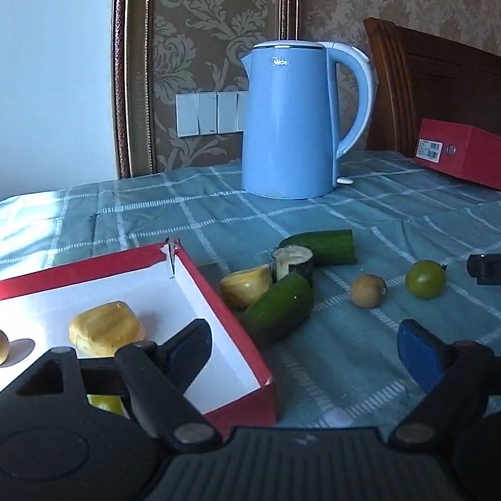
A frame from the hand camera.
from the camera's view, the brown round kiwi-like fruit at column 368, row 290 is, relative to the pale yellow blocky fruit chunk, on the right.
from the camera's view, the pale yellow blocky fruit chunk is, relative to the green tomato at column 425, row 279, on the left.
